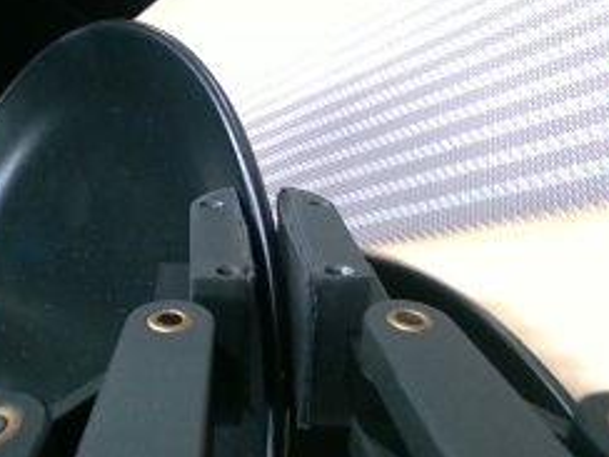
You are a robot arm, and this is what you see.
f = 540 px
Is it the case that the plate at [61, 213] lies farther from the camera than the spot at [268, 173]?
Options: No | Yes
No
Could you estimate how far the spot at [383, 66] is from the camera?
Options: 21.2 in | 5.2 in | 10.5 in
10.5 in
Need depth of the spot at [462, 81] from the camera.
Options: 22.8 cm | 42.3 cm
22.8 cm
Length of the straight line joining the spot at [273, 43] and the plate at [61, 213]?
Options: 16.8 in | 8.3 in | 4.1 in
8.3 in
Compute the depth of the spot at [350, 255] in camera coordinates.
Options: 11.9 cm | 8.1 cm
8.1 cm
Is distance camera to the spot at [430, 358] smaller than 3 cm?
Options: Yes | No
No
